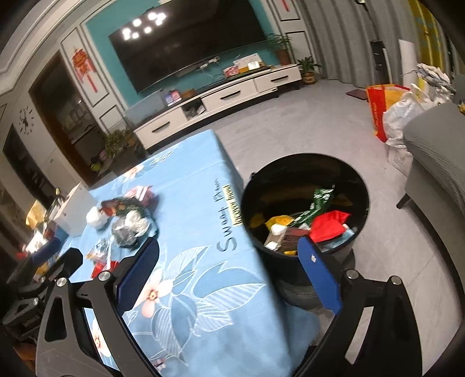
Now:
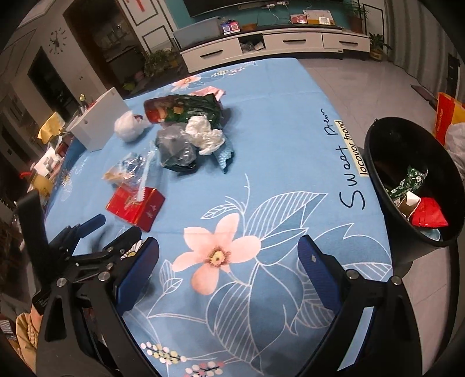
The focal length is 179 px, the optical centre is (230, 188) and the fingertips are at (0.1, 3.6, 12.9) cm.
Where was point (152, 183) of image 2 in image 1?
[116, 257]
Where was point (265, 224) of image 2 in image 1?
[174, 272]
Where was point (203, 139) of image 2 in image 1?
[137, 227]
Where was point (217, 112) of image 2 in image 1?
[142, 206]
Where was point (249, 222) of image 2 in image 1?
[166, 272]
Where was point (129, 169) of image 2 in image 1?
[101, 250]
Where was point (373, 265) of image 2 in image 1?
[244, 286]
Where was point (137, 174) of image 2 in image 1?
[105, 253]
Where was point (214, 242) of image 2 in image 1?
[150, 287]
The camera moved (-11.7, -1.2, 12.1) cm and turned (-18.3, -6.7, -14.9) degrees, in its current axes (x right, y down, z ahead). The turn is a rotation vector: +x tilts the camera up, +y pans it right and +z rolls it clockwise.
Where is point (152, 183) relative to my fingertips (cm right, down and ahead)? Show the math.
Match in image 1: (116, 257)
Lens distortion: too large to triangulate
Depth ≈ 26.4 cm
Right of the camera ≈ -12.3 cm
Down from the camera ≈ -0.7 cm
Offset = (right, down, depth) − fingertips = (-12.3, -0.7, 26.4) − (0.1, 3.6, 12.9) = (-12.4, -4.3, 13.5) cm
Is that point where the fingertips would close? no
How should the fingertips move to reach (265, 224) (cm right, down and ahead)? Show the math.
Match in image 1: (174, 272)
Lens distortion: too large to triangulate
Depth ≈ 17.8 cm
Right of the camera ≈ 3.6 cm
Down from the camera ≈ 3.8 cm
Offset = (right, down, depth) − fingertips = (3.6, 3.8, 17.8) − (0.1, 3.6, 12.9) = (3.5, 0.2, 4.9) cm
Is that point where the fingertips would close? no
